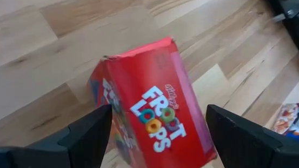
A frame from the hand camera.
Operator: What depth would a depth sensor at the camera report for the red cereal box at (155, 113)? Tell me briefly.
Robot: 8.4 centimeters.
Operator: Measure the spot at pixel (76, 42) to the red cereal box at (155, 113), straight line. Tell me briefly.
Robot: 15.1 centimeters
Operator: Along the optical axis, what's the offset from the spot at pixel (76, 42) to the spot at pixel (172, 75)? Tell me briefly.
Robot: Around -10.3 centimeters, I think.
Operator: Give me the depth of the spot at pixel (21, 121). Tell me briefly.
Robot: Estimated at 16.4 centimeters.
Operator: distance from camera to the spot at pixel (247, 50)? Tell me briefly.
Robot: It's about 30.1 centimeters away.
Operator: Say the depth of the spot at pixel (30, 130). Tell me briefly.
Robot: Close to 16.6 centimeters.
